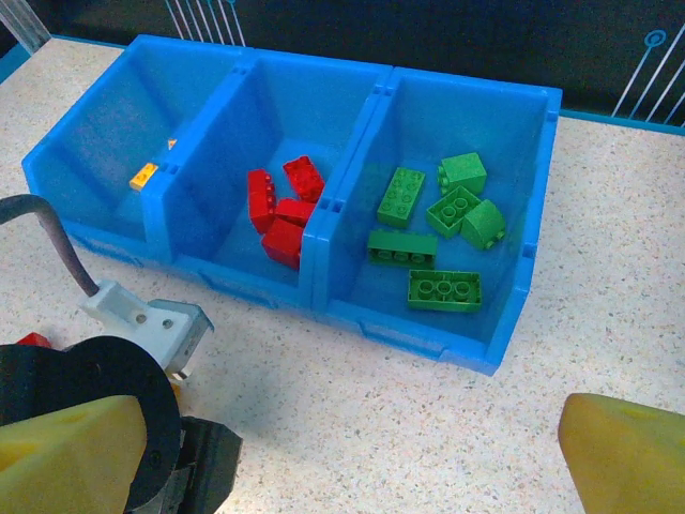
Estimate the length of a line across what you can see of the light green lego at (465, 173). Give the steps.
Physical size ≈ 4.8 cm
Edge pixels: (438, 174), (486, 173)
Size in the image = √((486 - 438)² + (174 - 173)²) = 48 px
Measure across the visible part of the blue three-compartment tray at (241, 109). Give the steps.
Physical size ≈ 25.0 cm
Edge pixels: (264, 304), (304, 56)
Size in the image = √((304 - 264)² + (304 - 56)²) = 251 px
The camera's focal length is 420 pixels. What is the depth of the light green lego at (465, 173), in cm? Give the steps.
Depth = focal length · physical size / size in the image = 420 · 4.8 / 48 = 42.0 cm
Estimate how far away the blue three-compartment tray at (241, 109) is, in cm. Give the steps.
Depth = focal length · physical size / size in the image = 420 · 25.0 / 251 = 41.8 cm
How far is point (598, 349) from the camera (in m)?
0.358
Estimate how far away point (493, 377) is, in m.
0.356
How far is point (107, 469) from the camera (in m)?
0.081
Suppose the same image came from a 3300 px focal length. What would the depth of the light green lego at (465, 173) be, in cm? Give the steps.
Depth = focal length · physical size / size in the image = 3300 · 4.8 / 48 = 330.0 cm
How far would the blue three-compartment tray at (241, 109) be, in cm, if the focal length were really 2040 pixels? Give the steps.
Depth = focal length · physical size / size in the image = 2040 · 25.0 / 251 = 203.2 cm
